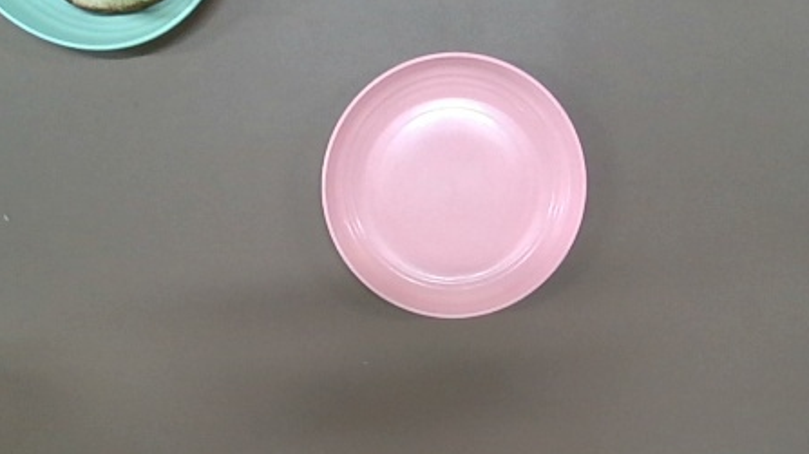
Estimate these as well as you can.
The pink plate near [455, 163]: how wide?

19.6 centimeters

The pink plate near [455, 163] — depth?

53.9 centimeters

